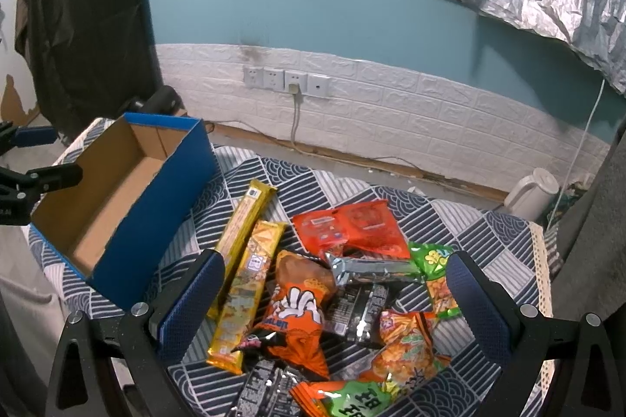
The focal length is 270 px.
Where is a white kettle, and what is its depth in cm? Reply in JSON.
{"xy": [529, 198], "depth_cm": 73.6}
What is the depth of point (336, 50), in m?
0.782
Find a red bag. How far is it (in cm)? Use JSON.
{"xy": [367, 225], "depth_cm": 39.1}
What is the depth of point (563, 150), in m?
0.735
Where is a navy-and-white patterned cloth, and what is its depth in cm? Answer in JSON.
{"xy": [505, 264], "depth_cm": 37.2}
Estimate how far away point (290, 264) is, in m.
0.314
